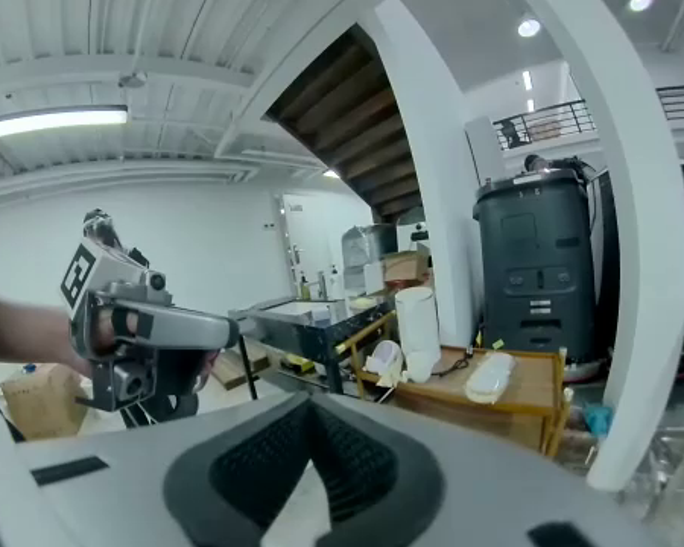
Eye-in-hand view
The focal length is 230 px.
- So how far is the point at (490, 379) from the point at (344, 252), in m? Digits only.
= 2.17
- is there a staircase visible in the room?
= yes, there is
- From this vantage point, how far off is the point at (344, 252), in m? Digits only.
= 2.63
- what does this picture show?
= a wide-angle view of a white-walled workspace with a gripper in front, a hand holding another device on the left, a wooden cart, a sink and a big dark bin under some stairs.
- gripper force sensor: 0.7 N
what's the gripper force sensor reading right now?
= the gripper force sensor reads 0.7 N.
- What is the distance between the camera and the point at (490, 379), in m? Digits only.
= 0.56
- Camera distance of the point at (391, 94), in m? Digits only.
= 1.83
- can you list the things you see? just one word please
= bin
